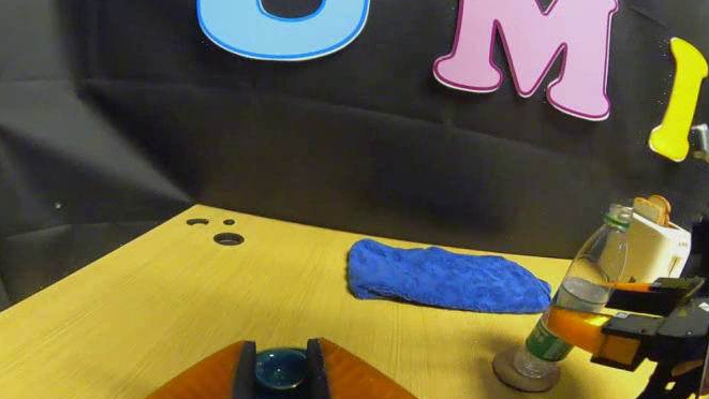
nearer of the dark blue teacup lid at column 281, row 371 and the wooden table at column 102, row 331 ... the dark blue teacup lid
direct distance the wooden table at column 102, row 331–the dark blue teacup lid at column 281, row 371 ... 29.5 cm
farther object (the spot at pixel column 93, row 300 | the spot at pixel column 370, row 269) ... the spot at pixel column 370, row 269
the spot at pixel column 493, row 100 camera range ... 52.5 cm
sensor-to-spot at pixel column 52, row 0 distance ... 36.1 cm
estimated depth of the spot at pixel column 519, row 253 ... 66.2 cm
